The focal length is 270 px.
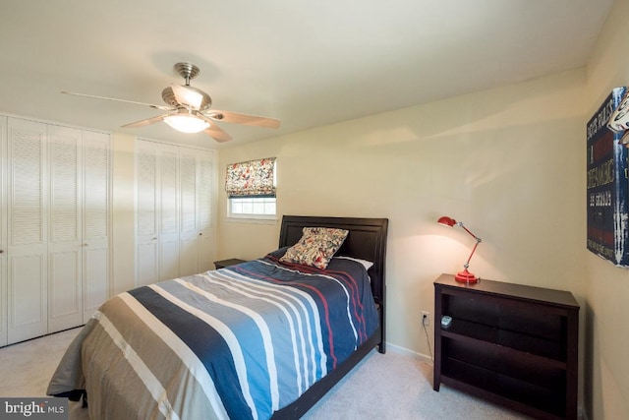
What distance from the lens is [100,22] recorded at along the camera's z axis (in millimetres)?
1417

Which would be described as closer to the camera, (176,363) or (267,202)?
(176,363)

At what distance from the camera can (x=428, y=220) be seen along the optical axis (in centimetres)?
251

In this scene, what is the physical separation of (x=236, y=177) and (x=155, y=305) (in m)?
2.73

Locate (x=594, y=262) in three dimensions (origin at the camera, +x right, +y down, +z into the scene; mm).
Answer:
(1719, 320, 1682)

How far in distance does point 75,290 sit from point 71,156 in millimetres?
1566

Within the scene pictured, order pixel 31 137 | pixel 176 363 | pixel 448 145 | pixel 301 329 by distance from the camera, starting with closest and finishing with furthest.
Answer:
pixel 176 363, pixel 301 329, pixel 448 145, pixel 31 137

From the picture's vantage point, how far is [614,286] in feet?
4.40

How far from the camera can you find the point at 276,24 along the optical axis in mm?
1447

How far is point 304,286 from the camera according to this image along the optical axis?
205 cm

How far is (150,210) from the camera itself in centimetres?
382

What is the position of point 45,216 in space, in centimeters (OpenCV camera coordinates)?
(-298, 8, 303)

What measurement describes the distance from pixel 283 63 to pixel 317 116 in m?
1.11

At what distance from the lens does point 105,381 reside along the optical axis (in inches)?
57.1

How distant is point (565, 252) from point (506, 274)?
0.40 metres

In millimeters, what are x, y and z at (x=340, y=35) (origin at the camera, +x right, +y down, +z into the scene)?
(147, -980, 1541)

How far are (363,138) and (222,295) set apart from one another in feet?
6.75

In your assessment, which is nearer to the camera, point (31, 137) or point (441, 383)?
point (441, 383)

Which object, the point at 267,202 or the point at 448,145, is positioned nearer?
the point at 448,145

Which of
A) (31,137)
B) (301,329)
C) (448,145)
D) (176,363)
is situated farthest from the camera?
(31,137)

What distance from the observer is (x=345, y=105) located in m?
2.60

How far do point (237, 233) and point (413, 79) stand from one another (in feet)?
10.7

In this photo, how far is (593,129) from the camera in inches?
62.1
